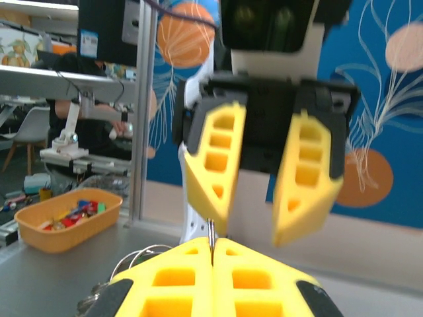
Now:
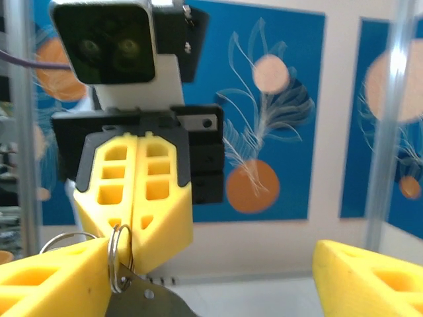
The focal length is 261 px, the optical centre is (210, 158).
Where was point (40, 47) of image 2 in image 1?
[163, 14]
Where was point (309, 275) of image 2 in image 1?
[414, 293]
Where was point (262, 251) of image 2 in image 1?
[355, 250]
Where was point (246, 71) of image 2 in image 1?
[378, 44]
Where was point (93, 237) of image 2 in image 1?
moved
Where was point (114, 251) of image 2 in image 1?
moved
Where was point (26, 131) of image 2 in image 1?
[143, 94]
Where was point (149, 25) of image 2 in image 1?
moved
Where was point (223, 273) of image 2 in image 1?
[307, 263]
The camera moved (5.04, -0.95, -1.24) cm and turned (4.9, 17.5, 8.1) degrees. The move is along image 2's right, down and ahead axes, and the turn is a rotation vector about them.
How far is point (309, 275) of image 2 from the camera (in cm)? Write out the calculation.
Same point in image 1: (414, 293)
Lens distortion: small
Corrected for the turn = (414, 293) rotated by (-4.9, -17.5, -8.1) degrees = (328, 275)
Disparity in x = 328 - 309 = 19 px
Pixels from centre = 328 - 210 = 118 px
Depth = (focal length * move right - pixels from centre * move ahead) / disparity = (261 * 5.04 - 118 * (-1.24)) / 19 = (1315.44 - (-146.32)) / 19 = 1461.76 / 19 = 76.9 cm
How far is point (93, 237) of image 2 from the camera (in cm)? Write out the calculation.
Same point in image 1: it moved, so can't triangulate
Depth by eye ~ 10.1 cm
